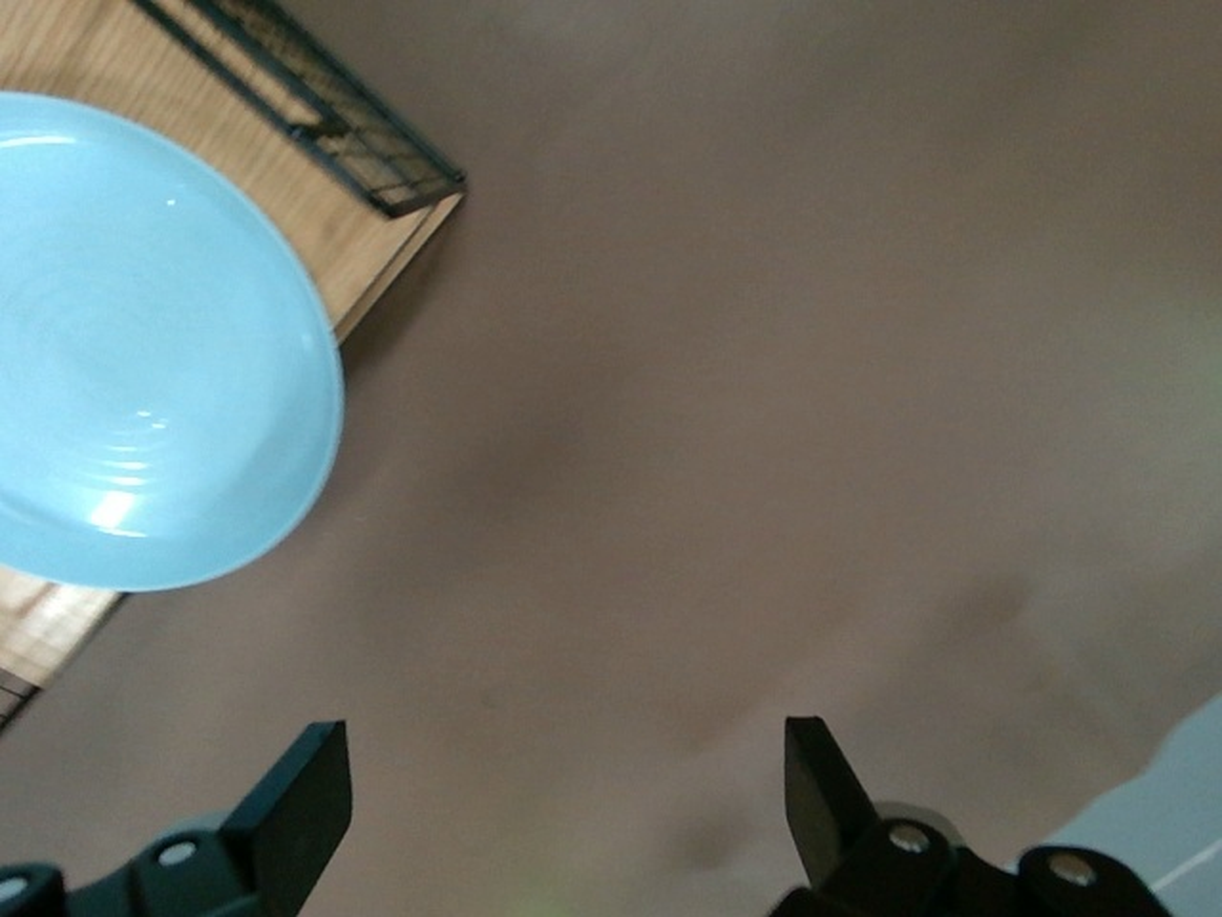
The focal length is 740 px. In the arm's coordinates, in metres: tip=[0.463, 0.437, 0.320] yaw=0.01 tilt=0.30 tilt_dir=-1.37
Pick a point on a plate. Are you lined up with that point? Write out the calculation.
Plate: at (172, 383)
Going straight down, the gripper lands at: (559, 349)
Offset right in the image ~ -0.158 m
Offset up in the image ~ 0.032 m (measured in the arm's xy plane; from this camera angle, the point appears below the landing spot)
Image right, in the arm's axes = (cos(yaw), sin(yaw)) = (cos(0.01), sin(0.01)) = (1.000, 0.010)
Image up, in the arm's axes = (-sin(yaw), cos(yaw)) = (-0.010, 1.000)
Move = offset right * image right + offset up * image up = -0.158 * (1.000, 0.010) + 0.032 * (-0.010, 1.000) = (-0.158, 0.030) m
New position = tip + move = (0.463, 0.437) + (-0.158, 0.030) = (0.305, 0.467) m
Length of the move = sqrt((-0.158)**2 + 0.030**2) = 0.161 m
Lined up (within 0.02 m)? 0.161 >= 0.02, so no
